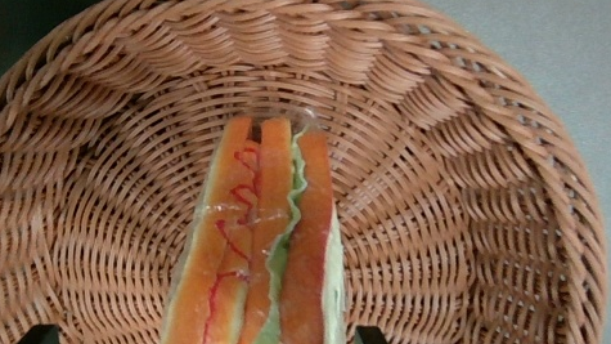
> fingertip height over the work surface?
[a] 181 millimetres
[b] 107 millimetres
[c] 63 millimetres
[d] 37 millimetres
b
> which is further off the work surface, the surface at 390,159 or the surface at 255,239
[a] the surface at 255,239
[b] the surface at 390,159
a
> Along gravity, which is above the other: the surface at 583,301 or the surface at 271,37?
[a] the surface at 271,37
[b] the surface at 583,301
b
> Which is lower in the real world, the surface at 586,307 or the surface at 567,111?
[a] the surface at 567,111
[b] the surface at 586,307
a
